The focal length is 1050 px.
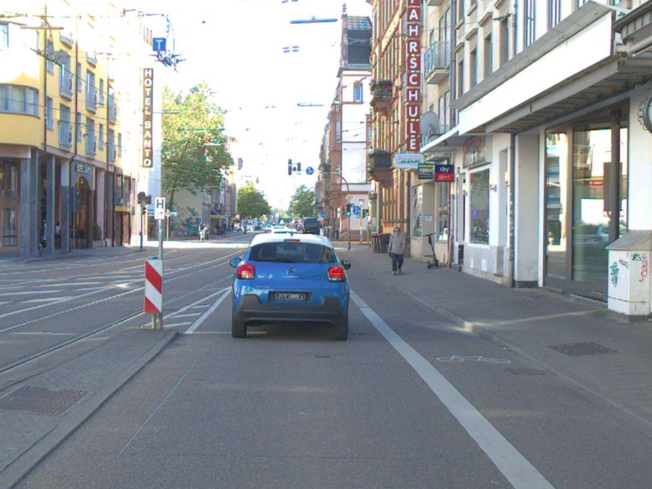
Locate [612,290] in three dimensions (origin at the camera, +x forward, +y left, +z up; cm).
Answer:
(1704, -465, -71)

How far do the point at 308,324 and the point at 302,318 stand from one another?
722mm

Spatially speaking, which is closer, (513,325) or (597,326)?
(597,326)

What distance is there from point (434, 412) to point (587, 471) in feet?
7.16

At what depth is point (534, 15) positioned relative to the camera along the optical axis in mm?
24141

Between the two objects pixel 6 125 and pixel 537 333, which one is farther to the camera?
pixel 6 125

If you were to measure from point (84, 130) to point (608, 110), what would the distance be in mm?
46736

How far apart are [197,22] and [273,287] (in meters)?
24.4

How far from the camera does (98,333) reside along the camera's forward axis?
15958 mm

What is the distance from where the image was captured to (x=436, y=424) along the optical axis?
8.34 m

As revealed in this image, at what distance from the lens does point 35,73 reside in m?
48.8

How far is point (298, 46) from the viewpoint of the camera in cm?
2586

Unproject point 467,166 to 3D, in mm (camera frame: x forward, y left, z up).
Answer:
(32795, -4425, 2349)

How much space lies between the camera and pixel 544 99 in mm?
17970

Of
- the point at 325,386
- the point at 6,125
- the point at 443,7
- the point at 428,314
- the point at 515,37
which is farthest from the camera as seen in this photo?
the point at 6,125

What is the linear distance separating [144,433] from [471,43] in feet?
87.8

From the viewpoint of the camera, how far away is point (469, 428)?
8.25m

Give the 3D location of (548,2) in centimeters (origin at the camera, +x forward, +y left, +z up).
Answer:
(2294, -488, 507)

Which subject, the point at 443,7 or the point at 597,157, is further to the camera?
the point at 443,7

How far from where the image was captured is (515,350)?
45.6 ft

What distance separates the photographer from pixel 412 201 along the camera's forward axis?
50.0m

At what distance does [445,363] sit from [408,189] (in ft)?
126

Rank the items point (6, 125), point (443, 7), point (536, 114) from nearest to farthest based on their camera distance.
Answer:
point (536, 114)
point (443, 7)
point (6, 125)
